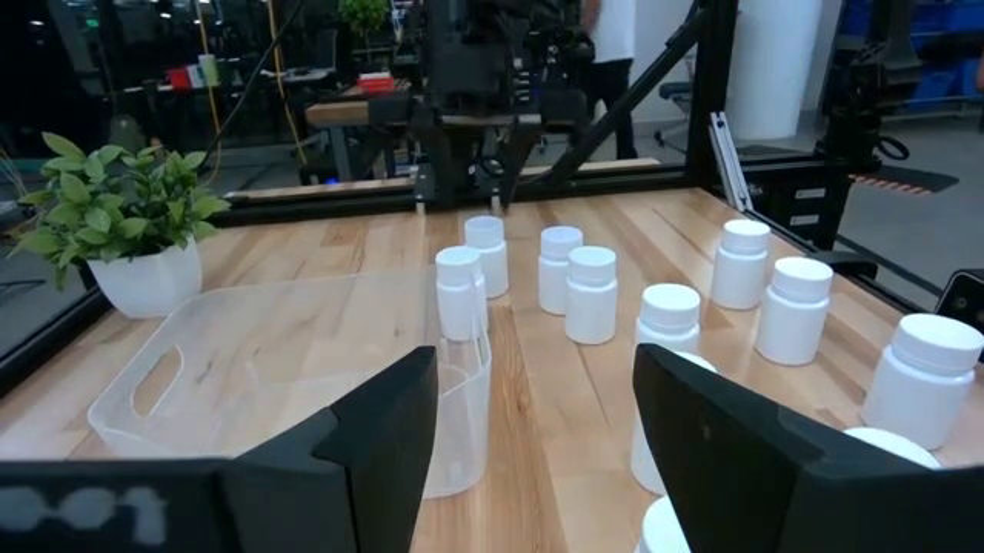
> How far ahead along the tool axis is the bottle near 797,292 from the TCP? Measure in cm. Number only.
21.7
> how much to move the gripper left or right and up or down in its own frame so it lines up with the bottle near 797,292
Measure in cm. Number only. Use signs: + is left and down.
(-19.4, 6.7)
